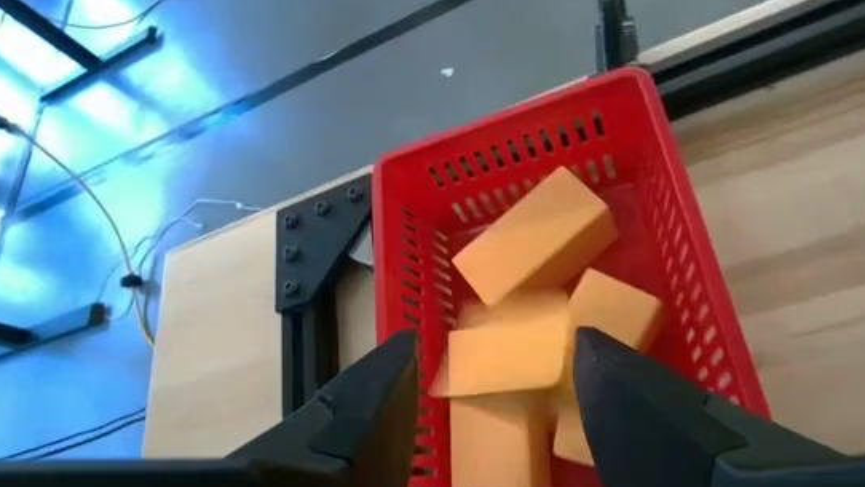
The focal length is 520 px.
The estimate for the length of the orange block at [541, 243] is 6 cm.
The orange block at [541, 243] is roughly 4 cm across.
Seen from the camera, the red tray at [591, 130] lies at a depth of 20 cm.
